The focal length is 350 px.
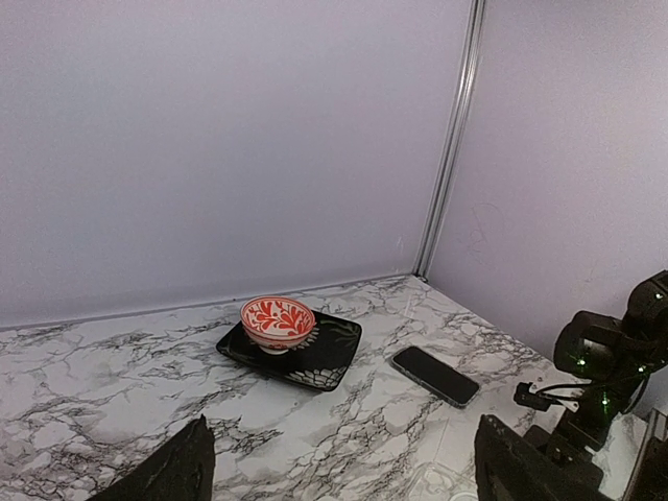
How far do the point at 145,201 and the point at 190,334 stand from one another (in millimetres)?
233

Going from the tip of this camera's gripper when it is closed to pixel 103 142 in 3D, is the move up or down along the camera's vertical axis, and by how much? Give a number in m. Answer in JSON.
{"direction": "up", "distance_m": 0.233}

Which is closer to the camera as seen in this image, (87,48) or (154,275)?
(87,48)

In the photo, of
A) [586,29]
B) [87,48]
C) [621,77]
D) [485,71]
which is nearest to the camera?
[87,48]

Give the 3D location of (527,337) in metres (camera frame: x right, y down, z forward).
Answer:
(0.453, 0.194, 0.757)

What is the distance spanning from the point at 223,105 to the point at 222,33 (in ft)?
0.42

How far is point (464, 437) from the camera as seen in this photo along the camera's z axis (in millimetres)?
424

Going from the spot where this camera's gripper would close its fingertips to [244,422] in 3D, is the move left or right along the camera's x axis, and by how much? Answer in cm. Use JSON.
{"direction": "left", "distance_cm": 12.1}

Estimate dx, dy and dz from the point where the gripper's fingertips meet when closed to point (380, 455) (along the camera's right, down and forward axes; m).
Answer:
(0.048, 0.190, 0.292)

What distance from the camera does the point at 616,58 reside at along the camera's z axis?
1.648ft

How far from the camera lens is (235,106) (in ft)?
1.80

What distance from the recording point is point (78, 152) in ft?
1.40

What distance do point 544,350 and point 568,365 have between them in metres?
0.48

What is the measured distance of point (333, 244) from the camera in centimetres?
79.4

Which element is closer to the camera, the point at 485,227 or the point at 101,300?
the point at 101,300

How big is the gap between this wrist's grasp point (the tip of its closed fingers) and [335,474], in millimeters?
323

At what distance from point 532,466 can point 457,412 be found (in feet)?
1.54

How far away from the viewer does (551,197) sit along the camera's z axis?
27.13 inches

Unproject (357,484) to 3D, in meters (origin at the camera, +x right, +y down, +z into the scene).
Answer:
(0.019, 0.255, 0.340)

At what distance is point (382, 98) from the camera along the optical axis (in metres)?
0.71

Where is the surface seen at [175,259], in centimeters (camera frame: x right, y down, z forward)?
(-29.8, 0.3, 59.2)

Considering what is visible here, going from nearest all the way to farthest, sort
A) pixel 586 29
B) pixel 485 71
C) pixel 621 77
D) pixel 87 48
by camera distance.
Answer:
1. pixel 87 48
2. pixel 621 77
3. pixel 586 29
4. pixel 485 71

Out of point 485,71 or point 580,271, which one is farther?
point 485,71

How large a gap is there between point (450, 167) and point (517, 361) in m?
0.53

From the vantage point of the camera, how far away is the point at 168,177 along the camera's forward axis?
532mm

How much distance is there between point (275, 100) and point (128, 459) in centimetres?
59.3

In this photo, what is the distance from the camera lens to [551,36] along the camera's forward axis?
2.004ft
